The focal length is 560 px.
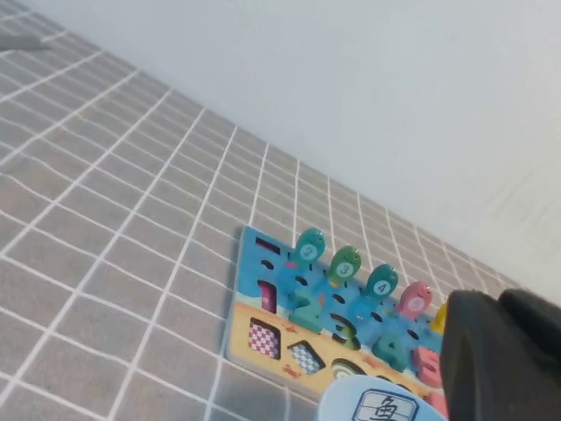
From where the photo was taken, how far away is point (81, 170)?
472 mm

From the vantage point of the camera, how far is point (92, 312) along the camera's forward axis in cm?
33.6

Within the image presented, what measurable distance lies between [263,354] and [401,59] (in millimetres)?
504

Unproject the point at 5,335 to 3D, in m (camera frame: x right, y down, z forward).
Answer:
(-0.140, 0.064, 0.290)

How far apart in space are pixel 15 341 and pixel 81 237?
11.4 centimetres

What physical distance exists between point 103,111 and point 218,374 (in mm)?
360

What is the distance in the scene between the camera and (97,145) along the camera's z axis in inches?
20.68

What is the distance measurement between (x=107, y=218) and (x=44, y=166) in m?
0.07

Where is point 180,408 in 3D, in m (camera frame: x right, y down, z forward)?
(-0.054, 0.108, 0.308)

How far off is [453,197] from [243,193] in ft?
1.20

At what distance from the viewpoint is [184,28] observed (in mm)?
750

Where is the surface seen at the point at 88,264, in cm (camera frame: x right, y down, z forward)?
(-12.6, 3.5, 37.2)

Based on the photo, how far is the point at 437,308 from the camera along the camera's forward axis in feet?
2.01

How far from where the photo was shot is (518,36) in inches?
28.64

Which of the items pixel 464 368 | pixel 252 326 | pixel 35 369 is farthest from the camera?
pixel 252 326

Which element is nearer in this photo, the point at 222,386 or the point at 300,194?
the point at 222,386

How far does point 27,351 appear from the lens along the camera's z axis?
0.29 m

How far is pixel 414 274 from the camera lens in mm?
666

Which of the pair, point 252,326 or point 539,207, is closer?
point 252,326

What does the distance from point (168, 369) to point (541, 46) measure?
0.65 m

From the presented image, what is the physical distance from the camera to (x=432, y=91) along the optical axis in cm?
76.2

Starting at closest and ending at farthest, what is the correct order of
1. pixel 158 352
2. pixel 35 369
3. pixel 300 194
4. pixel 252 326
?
1. pixel 35 369
2. pixel 158 352
3. pixel 252 326
4. pixel 300 194

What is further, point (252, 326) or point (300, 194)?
point (300, 194)
